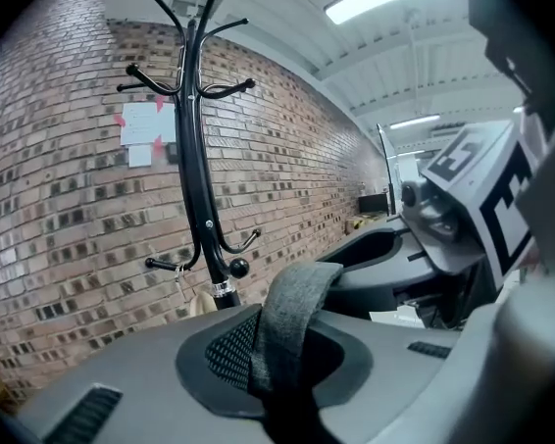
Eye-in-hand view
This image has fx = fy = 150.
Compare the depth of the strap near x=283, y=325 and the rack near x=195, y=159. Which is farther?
rack
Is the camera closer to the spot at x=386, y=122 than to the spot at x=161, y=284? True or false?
false
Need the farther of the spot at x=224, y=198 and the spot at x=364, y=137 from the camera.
spot at x=364, y=137
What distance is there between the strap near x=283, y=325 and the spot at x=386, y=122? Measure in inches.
165.5
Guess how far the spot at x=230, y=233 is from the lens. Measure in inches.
26.6
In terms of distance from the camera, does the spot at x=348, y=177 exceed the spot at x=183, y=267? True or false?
true
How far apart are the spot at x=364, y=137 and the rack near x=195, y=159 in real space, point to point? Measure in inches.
138.3
